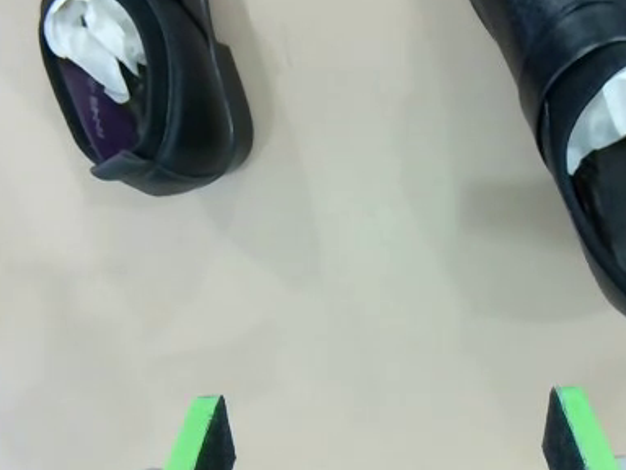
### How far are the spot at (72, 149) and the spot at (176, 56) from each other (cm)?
16.2

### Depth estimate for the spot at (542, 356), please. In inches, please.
12.6

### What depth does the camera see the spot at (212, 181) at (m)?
0.337

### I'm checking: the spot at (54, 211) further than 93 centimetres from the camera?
no

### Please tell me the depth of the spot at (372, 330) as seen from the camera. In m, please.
0.353

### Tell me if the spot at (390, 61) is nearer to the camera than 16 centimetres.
no

